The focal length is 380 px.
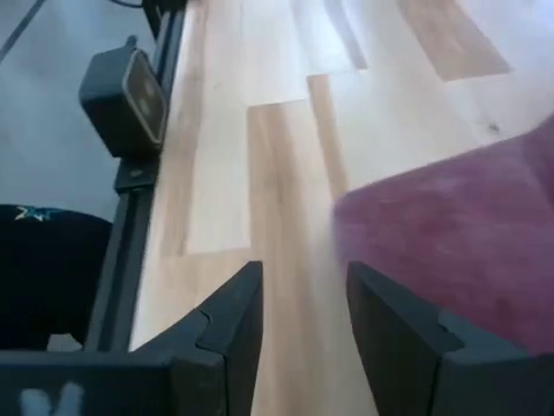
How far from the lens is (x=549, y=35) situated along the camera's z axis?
26.6cm

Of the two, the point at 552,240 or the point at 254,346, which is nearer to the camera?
the point at 254,346

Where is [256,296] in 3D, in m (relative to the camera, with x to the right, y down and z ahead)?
(-0.005, 0.020, 0.084)

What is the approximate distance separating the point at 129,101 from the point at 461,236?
0.175 meters

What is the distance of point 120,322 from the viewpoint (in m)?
0.168

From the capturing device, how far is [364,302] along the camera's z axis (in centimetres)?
9.0

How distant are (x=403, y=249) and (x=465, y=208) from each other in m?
0.035

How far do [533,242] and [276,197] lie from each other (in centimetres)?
11.8

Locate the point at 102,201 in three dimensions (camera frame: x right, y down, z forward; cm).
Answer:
(-64.8, -2.3, 137.4)

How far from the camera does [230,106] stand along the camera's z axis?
0.257m

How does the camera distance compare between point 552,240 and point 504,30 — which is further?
point 504,30

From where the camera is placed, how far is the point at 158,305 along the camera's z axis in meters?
0.171

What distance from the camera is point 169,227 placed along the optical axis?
0.198 metres

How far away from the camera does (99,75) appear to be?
0.199m

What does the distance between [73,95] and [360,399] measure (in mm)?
2100

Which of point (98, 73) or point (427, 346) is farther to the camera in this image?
point (98, 73)

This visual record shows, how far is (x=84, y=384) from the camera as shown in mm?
35
